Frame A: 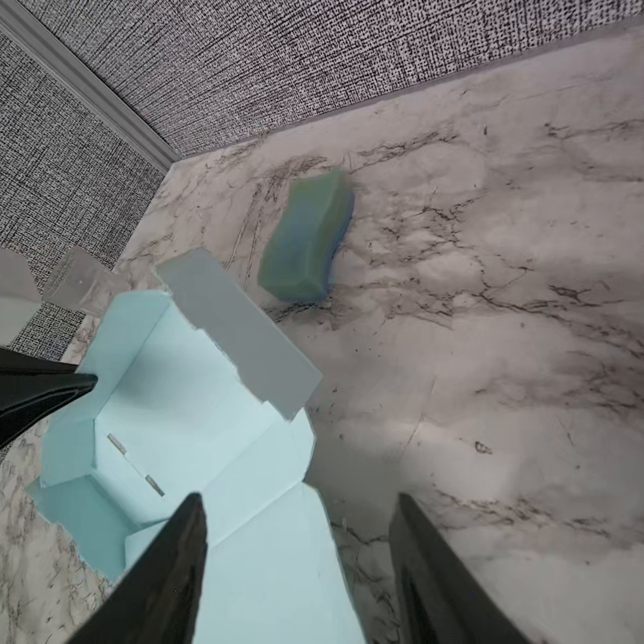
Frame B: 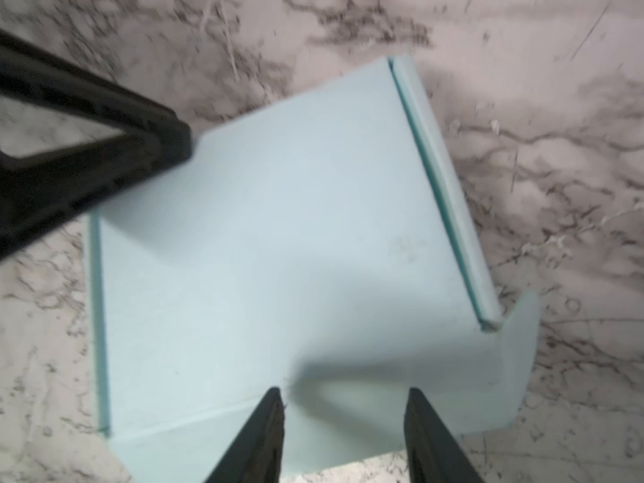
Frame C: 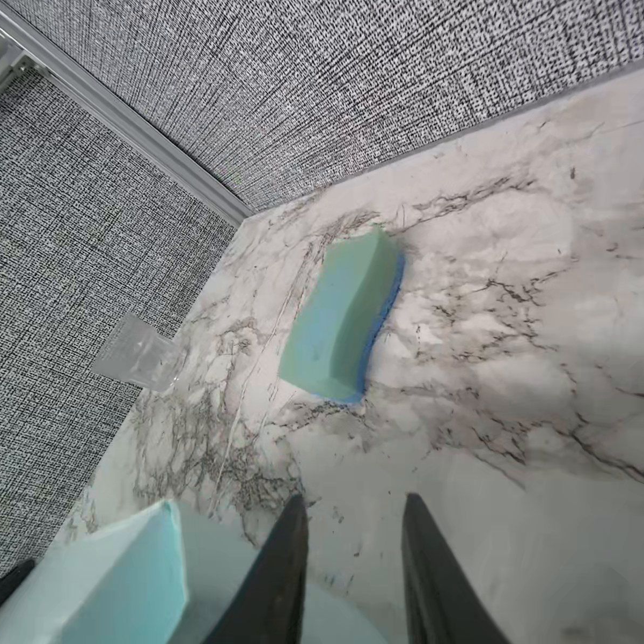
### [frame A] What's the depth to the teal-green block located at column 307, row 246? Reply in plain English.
Its depth is about 0.297 meters.

